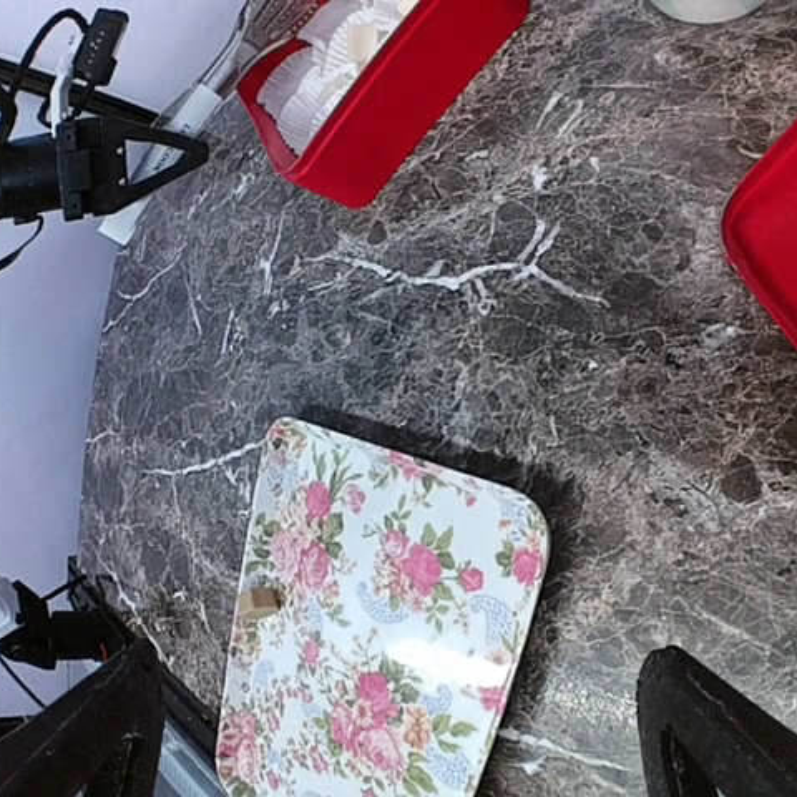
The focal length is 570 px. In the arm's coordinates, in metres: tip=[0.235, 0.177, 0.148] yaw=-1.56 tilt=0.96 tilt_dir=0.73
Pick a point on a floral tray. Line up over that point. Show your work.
Floral tray: at (404, 563)
Where the gripper would land: (656, 593)
Offset right in the picture ≈ -0.130 m
Offset up in the picture ≈ 0.010 m
Picture right, in the arm's axes = (cos(yaw), sin(yaw)) = (cos(-1.56), sin(-1.56)) = (0.011, -1.000)
Picture up, in the arm's axes = (-sin(yaw), cos(yaw)) = (1.000, 0.011)
Move = offset right × picture right + offset up × picture up = -0.130 × (0.011, -1.000) + 0.010 × (1.000, 0.011) = (0.009, 0.130) m
Goal = tip + move = (0.235, 0.177) + (0.009, 0.130) = (0.244, 0.307) m
Length of the move = √(0.009² + 0.130²) = 0.130 m
Lined up before the move (within 0.02 m)? 0.130 ≥ 0.02, so no
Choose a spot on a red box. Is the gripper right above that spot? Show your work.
Red box: at (444, 42)
Where the gripper would land: (656, 593)
Offset right in the picture ≈ -0.065 m
Offset up in the picture ≈ 0.284 m
Picture right, in the arm's axes = (cos(yaw), sin(yaw)) = (cos(-1.56), sin(-1.56)) = (0.011, -1.000)
Picture up, in the arm's axes = (-sin(yaw), cos(yaw)) = (1.000, 0.011)
Move = offset right × picture right + offset up × picture up = -0.065 × (0.011, -1.000) + 0.284 × (1.000, 0.011) = (0.283, 0.068) m
Goal = tip + move = (0.235, 0.177) + (0.283, 0.068) = (0.518, 0.245) m
Length of the move = √(0.283² + 0.068²) = 0.291 m
Lined up (within 0.02 m)? 0.291 ≥ 0.02, so no
